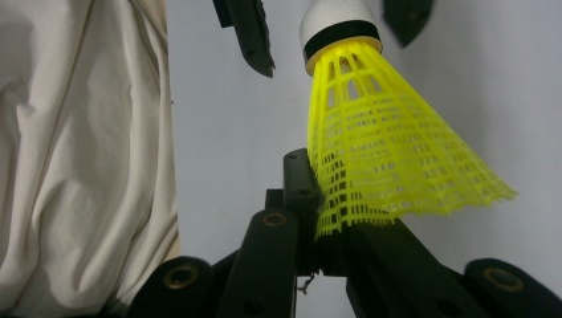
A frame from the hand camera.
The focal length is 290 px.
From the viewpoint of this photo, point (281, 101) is 20.6 cm away.
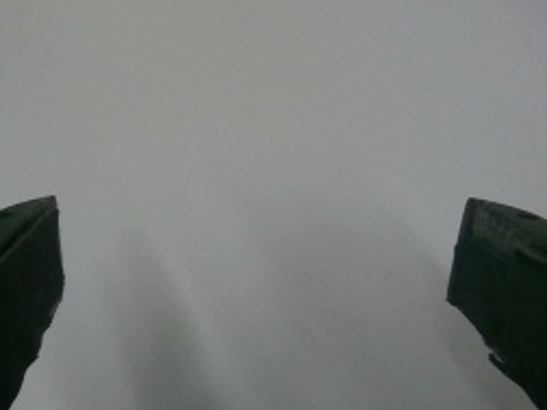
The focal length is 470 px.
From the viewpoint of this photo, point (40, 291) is 7.9 cm away.
